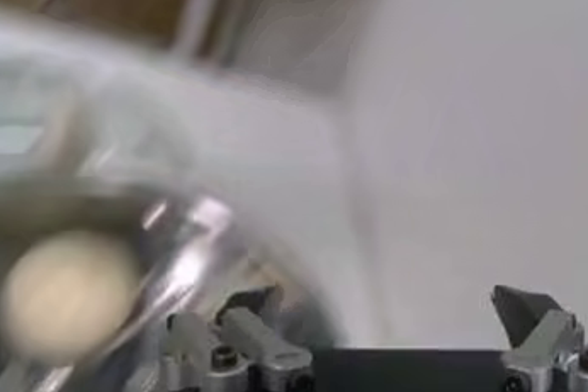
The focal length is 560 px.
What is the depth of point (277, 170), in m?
0.714
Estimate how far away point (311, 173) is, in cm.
73.6
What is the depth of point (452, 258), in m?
0.564
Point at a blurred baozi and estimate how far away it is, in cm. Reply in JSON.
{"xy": [68, 296], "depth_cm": 35.5}
